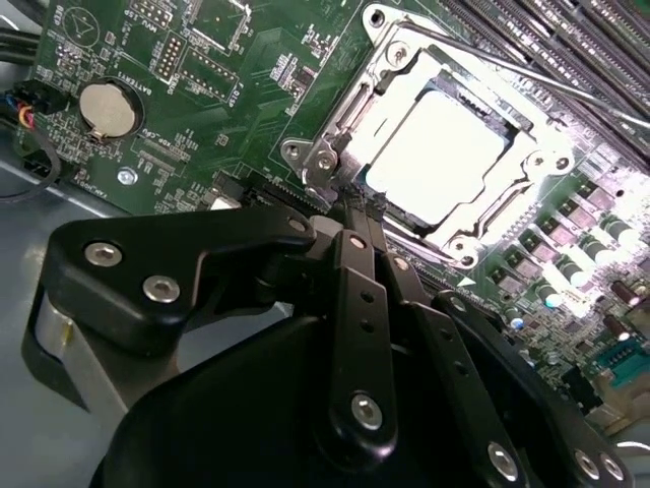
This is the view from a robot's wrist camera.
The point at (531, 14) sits 13.4 centimeters from the camera.
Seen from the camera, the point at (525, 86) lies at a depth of 14.6 centimeters.
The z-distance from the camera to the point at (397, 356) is 9.0 centimeters.
